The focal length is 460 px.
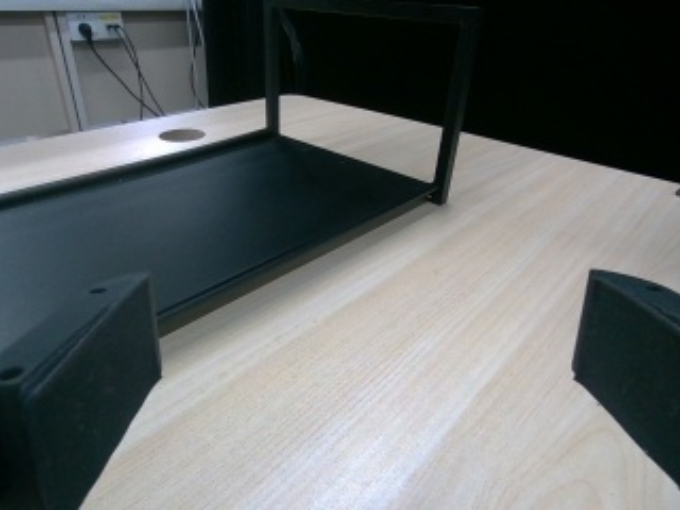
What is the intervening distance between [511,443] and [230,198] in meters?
0.234

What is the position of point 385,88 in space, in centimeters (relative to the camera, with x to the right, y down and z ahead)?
(10.7, -39.4, 109.1)

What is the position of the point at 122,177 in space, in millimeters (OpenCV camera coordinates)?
(-165, -59, 344)

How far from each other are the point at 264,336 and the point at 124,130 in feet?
1.260

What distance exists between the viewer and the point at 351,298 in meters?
0.237

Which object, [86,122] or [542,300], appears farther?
[86,122]

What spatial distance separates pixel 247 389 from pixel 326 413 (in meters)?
0.033

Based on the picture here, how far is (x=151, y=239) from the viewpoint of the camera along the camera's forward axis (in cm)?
26.8

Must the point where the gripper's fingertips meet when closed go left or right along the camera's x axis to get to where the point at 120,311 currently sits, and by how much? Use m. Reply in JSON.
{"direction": "left", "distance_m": 0.045}

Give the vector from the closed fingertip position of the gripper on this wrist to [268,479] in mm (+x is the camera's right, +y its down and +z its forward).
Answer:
(-30, 65, 34)

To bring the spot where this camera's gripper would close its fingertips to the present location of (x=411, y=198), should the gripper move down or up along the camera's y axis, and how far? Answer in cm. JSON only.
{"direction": "up", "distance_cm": 4.7}

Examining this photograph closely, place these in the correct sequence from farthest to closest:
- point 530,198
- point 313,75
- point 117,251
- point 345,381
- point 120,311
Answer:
point 313,75 → point 530,198 → point 117,251 → point 345,381 → point 120,311

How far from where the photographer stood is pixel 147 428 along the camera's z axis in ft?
0.532

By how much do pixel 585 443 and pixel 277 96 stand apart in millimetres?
370

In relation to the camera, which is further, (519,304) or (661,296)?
(519,304)

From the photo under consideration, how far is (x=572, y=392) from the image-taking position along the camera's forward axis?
0.188 m

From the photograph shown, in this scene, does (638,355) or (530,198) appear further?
(530,198)

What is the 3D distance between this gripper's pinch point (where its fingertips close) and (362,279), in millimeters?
139

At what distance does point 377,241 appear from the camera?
29.3 centimetres

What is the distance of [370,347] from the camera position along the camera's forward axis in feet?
0.673

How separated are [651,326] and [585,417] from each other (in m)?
0.116

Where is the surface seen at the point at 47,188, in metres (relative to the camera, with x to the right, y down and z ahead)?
(-0.201, -0.046, 0.311)

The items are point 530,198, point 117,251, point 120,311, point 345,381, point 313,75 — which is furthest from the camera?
point 313,75

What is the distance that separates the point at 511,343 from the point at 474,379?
0.033 metres

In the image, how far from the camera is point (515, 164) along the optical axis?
0.436 meters

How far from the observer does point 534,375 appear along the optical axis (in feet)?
0.640

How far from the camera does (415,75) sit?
1014 mm
